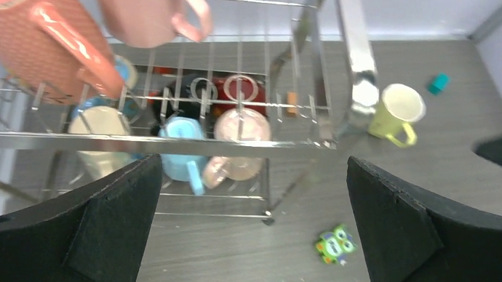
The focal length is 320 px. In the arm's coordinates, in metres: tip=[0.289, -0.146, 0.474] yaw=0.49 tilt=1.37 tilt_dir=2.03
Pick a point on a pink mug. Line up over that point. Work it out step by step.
Pink mug: at (35, 22)
Where the gripper would land: (216, 258)
Offset right in the picture ≈ -0.142 m
Offset up in the picture ≈ 0.102 m
Picture right, in the arm's axes = (cos(yaw), sin(yaw)) = (cos(0.49), sin(0.49)) = (0.882, 0.471)
Picture up, in the arm's axes = (-sin(yaw), cos(yaw)) = (-0.471, 0.882)
Move = offset right · picture right + offset up · picture up = -0.142 · (0.882, 0.471) + 0.102 · (-0.471, 0.882) = (-0.173, 0.023) m
Goal = tip + move = (0.289, -0.146) + (-0.173, 0.023) = (0.116, -0.123) m
Distance to move = √((-0.173)² + 0.023²) = 0.175 m
Already lined up (within 0.02 m)? 0.175 ≥ 0.02, so no
